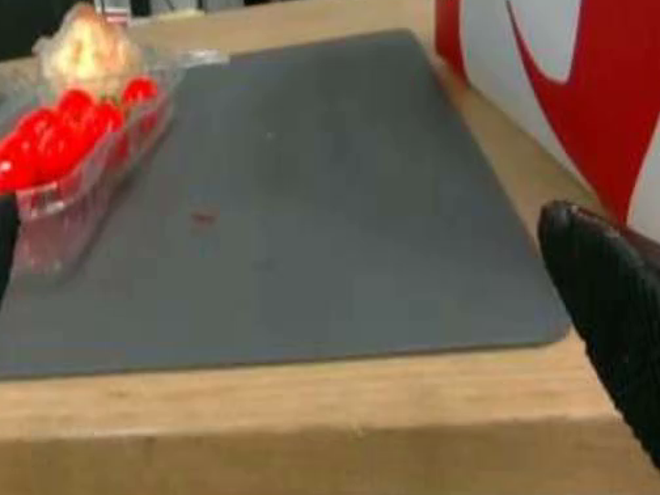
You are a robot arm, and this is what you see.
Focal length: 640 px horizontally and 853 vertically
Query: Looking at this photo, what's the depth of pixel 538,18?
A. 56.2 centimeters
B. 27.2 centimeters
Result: B
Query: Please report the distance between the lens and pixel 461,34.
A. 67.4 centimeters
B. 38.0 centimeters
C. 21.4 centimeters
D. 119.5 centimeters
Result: B
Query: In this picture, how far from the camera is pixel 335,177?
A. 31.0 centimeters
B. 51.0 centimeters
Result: A
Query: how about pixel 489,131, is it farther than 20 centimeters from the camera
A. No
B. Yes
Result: B
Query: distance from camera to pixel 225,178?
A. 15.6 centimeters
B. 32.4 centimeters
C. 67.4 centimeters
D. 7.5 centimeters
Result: B
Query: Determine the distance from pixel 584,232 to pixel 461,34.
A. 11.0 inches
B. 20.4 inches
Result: A
